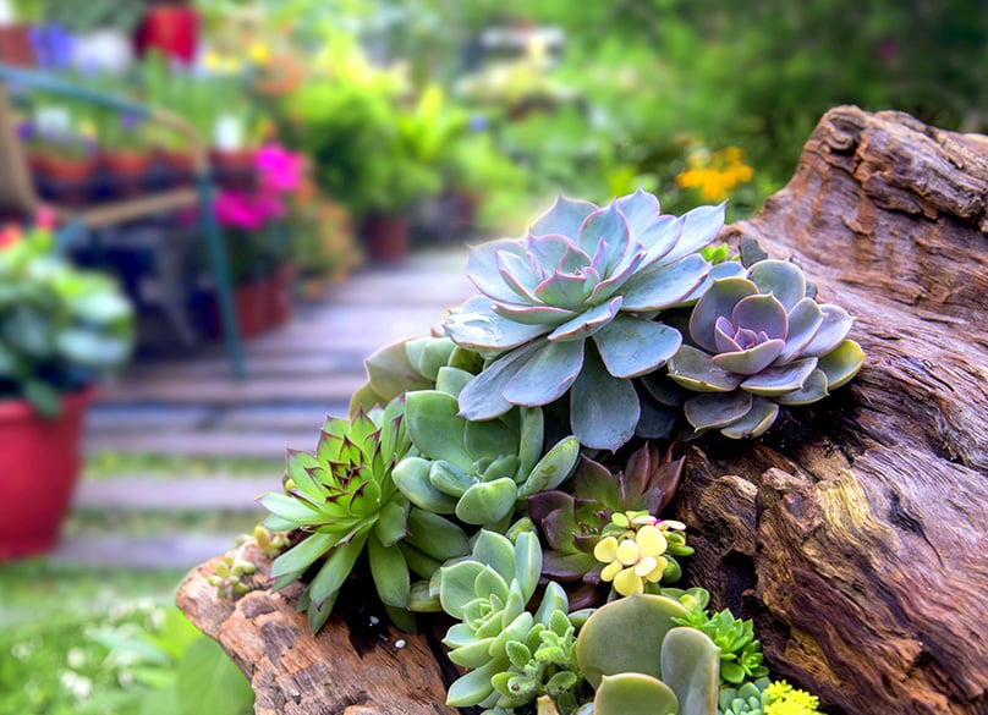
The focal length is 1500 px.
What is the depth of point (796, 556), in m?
0.54
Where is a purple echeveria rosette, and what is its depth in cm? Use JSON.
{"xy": [582, 309], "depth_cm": 58.0}
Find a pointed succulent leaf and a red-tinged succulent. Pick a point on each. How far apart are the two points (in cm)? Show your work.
Pointed succulent leaf: at (632, 649), depth ≈ 53.7 cm
Red-tinged succulent: at (596, 516), depth ≈ 56.8 cm
Difference in the image plane ≈ 4.6 cm
Depth difference = 56.8 - 53.7 = 3.1 cm
Straight-line distance = sqrt(difference in the image plane^2 + depth difference^2) = sqrt(4.6^2 + 3.1^2) = 5.5 cm
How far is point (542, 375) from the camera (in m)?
0.57
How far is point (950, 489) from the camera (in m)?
0.55
